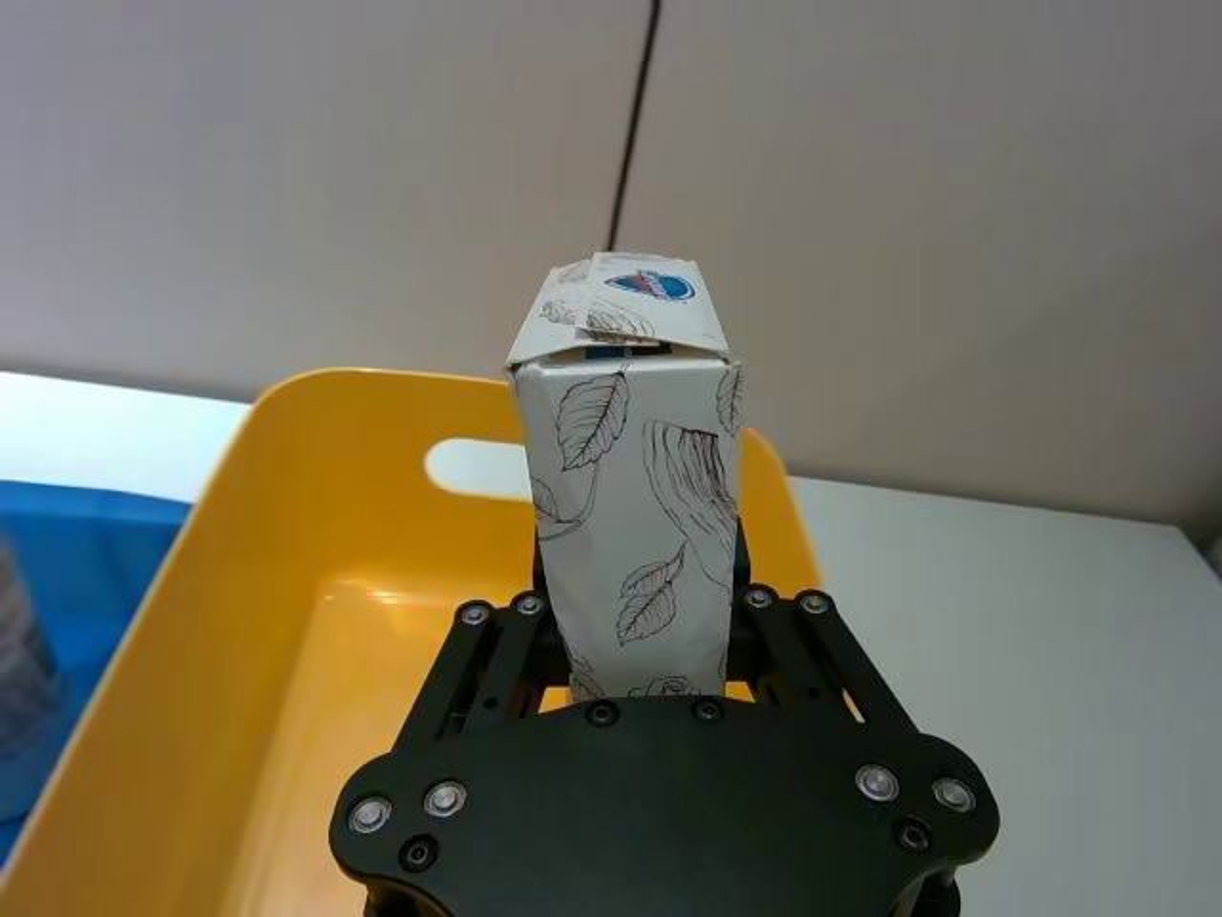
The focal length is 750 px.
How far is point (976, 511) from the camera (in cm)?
48.3
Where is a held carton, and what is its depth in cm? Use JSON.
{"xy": [632, 438], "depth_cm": 11.7}
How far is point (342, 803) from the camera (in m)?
0.107
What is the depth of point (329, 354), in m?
0.426
